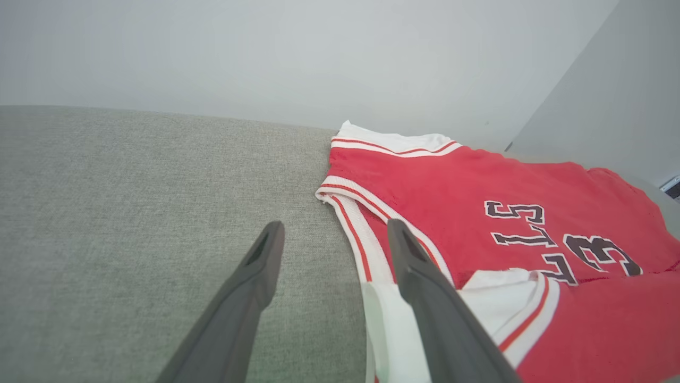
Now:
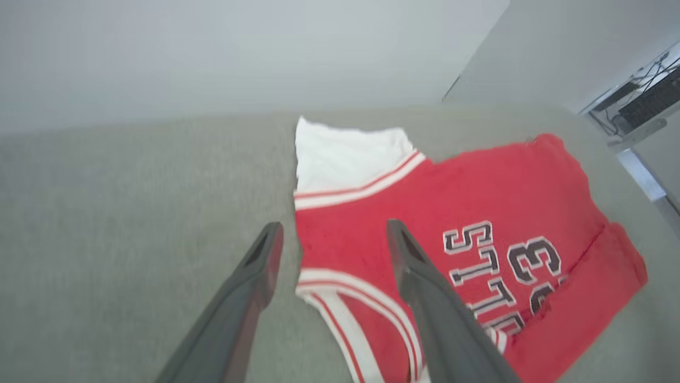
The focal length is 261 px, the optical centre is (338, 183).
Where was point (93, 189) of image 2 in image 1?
[124, 144]
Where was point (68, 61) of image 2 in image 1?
[143, 58]
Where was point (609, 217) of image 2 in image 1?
out of view
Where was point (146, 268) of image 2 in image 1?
[148, 228]
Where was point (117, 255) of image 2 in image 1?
[120, 207]
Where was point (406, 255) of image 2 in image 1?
on the gripper
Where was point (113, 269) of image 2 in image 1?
[110, 221]
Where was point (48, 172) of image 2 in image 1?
[86, 124]
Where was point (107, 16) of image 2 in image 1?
[189, 21]
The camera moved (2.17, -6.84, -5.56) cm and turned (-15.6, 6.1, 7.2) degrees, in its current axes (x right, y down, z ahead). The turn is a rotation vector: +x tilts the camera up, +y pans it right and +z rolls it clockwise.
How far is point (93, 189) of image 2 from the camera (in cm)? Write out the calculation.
In image 1: (124, 144)
Lens distortion: too large to triangulate
Estimated depth ≈ 23.8 cm
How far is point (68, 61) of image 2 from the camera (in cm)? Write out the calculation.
In image 1: (143, 58)
Lens distortion: too large to triangulate
Estimated depth ≈ 34.3 cm
